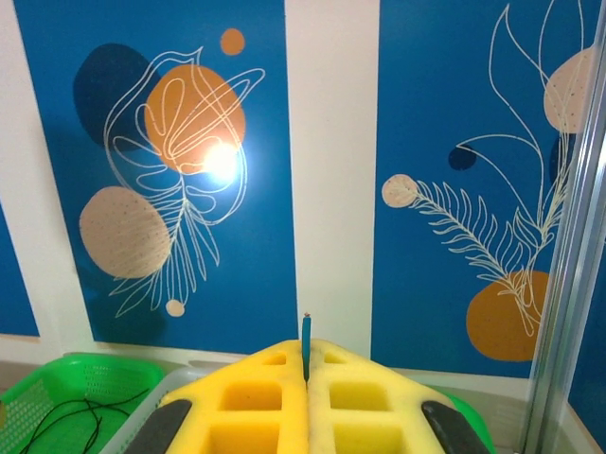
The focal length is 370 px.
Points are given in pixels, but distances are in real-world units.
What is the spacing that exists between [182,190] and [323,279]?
26.9cm

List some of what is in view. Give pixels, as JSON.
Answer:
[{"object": "thin blue-grey cable", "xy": [306, 329]}]

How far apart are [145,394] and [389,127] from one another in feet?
2.128

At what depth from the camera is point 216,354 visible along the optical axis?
691mm

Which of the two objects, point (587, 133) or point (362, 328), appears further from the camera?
point (362, 328)

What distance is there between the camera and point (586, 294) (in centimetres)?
50.0

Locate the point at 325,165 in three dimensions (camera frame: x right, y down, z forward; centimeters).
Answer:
(3.5, -8.9, 54.6)

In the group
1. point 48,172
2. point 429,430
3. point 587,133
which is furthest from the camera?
point 48,172

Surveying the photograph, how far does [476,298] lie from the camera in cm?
56.7

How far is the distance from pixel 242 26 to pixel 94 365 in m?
0.676

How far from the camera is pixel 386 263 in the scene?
0.576m

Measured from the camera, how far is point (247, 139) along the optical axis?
554 millimetres

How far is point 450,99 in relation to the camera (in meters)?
0.489

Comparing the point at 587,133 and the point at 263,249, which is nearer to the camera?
the point at 587,133

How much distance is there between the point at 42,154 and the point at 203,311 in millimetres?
382

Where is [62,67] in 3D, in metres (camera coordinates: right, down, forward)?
(-0.369, -0.247, 0.570)

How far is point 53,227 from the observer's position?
0.665 meters

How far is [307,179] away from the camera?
0.557 m
